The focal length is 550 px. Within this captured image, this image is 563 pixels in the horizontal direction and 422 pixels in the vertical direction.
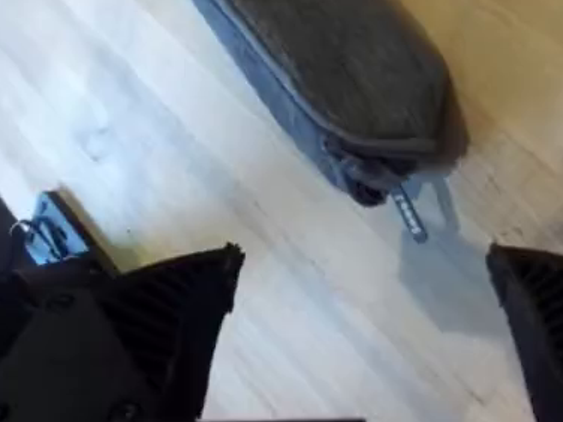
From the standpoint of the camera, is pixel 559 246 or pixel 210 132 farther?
pixel 210 132

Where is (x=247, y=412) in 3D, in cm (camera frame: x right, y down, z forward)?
(-2.4, 14.8, 40.6)

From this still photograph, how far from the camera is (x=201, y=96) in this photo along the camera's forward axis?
15.60 inches

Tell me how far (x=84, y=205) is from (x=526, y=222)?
0.383 m

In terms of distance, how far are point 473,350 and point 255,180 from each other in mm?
178

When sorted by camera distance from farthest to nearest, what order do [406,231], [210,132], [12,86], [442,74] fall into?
[12,86] > [210,132] > [406,231] > [442,74]

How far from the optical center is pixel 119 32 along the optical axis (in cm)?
44.5

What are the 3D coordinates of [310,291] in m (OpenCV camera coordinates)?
(0.019, 0.052, 0.353)

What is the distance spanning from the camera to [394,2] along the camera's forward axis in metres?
0.291

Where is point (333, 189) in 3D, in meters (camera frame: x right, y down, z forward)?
(0.032, -0.013, 0.332)

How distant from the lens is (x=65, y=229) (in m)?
0.510

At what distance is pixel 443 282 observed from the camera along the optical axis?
0.950ft

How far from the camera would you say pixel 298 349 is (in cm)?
36.5

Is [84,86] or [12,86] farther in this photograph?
[12,86]

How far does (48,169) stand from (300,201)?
0.959 feet

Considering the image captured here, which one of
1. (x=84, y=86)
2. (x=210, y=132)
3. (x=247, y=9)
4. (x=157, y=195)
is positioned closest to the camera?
(x=247, y=9)

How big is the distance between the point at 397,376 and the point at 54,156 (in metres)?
0.372

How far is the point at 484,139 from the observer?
267 mm

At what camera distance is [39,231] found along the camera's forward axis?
53.1cm

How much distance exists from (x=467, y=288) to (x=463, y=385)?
5.6 centimetres

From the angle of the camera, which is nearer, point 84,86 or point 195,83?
point 195,83

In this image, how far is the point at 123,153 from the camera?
462mm

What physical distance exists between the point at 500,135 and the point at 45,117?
1.370 feet
